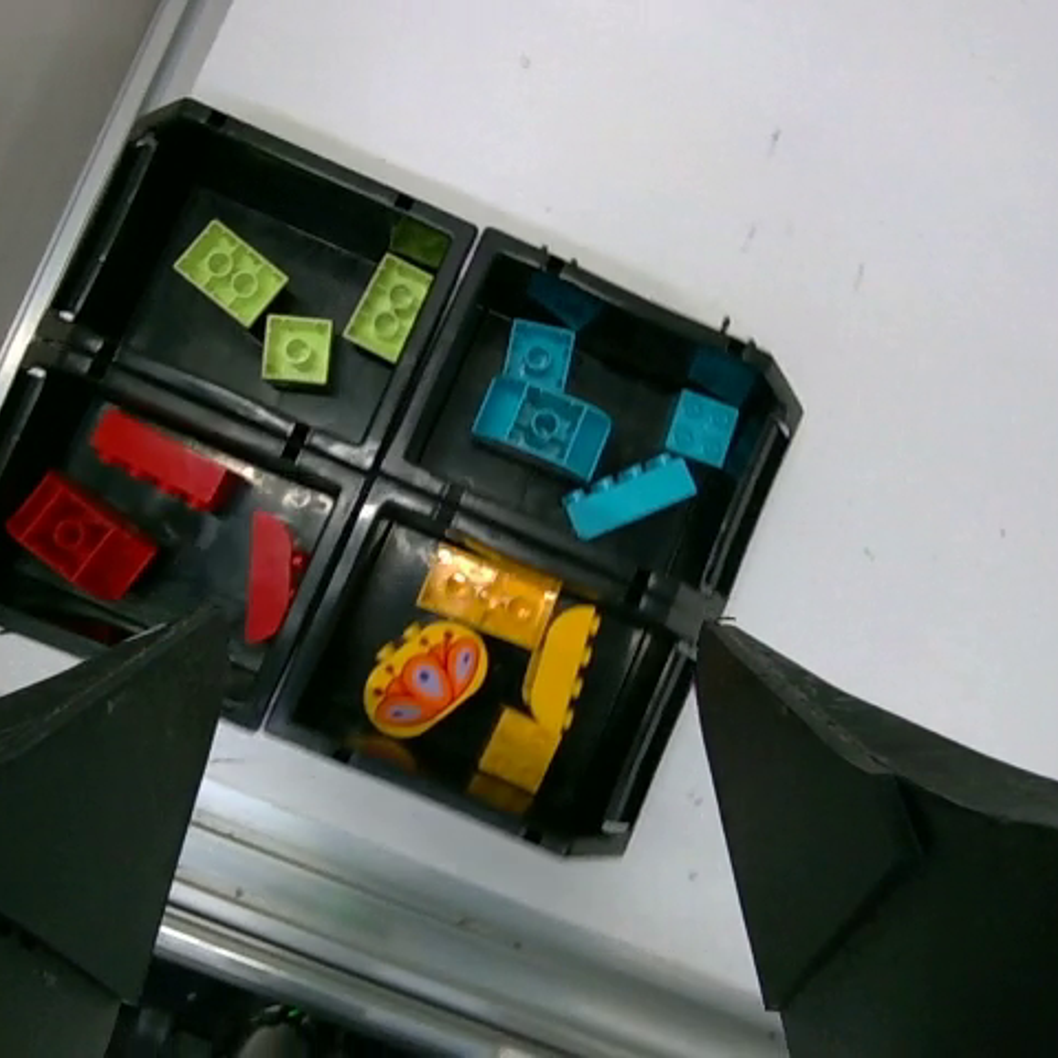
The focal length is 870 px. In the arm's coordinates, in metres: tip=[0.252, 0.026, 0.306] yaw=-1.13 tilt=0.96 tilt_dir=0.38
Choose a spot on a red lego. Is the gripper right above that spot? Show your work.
Red lego: pixel (62, 527)
Going straight down, the gripper lands at: (433, 612)
Error right in the image ≈ -0.170 m
Error up in the image ≈ 0.037 m
Image right, in the arm's axes = (cos(yaw), sin(yaw)) = (cos(-1.13), sin(-1.13)) = (0.427, -0.904)
Image up, in the arm's axes = (-sin(yaw), cos(yaw)) = (0.904, 0.427)
Move = error right × image right + error up × image up = -0.170 × (0.427, -0.904) + 0.037 × (0.904, 0.427) = (-0.039, 0.169) m
Goal = tip + move = (0.252, 0.026) + (-0.039, 0.169) = (0.213, 0.195) m
Distance to move = √((-0.039)² + 0.169²) = 0.173 m
Lined up (within 0.02 m)? 0.173 ≥ 0.02, so no
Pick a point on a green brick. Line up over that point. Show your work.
Green brick: pixel (219, 263)
Going straight down, the gripper lands at: (433, 612)
Error right in the image ≈ -0.109 m
Error up in the image ≈ 0.172 m
Image right, in the arm's axes = (cos(yaw), sin(yaw)) = (cos(-1.13), sin(-1.13)) = (0.427, -0.904)
Image up, in the arm's axes = (-sin(yaw), cos(yaw)) = (0.904, 0.427)
Move = error right × image right + error up × image up = -0.109 × (0.427, -0.904) + 0.172 × (0.904, 0.427) = (0.109, 0.172) m
Goal = tip + move = (0.252, 0.026) + (0.109, 0.172) = (0.361, 0.198) m
Distance to move = √(0.109² + 0.172²) = 0.204 m
Lined up already (within 0.02 m)? 0.204 ≥ 0.02, so no
